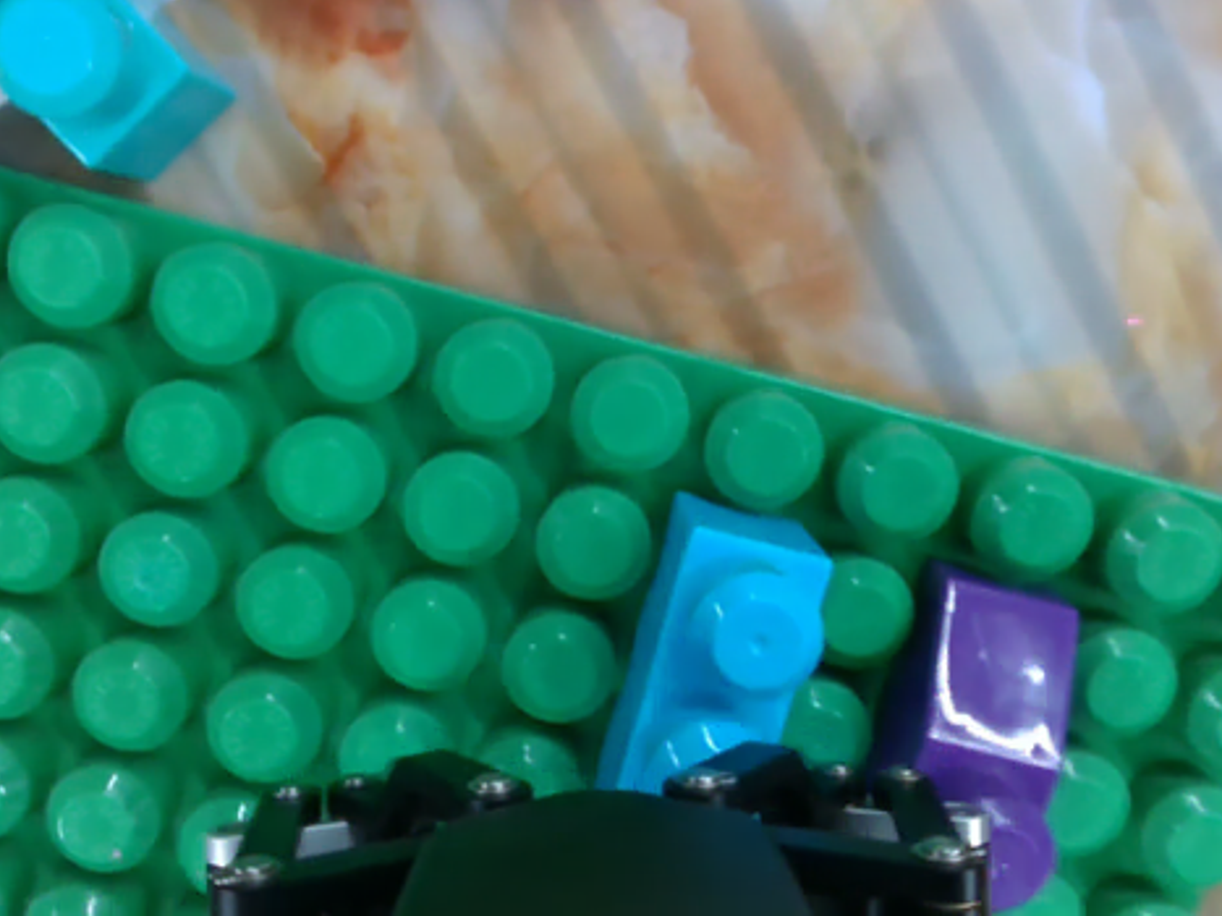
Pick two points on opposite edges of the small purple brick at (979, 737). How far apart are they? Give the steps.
Real span: about 4.1 cm
Edges: (876, 726), (1063, 746)
Span in the image = sqrt((1063 - 876)^2 + (746 - 726)^2) = 188 px
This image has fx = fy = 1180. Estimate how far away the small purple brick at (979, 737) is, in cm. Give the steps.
Depth = focal length * real span / span in the image = 1180 * 4.1 / 188 = 25.7 cm
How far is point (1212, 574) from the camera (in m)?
0.271
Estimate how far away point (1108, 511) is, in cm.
28.0
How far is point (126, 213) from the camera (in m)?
0.267
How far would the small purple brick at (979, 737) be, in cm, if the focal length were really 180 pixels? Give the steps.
Depth = focal length * real span / span in the image = 180 * 4.1 / 188 = 3.9 cm
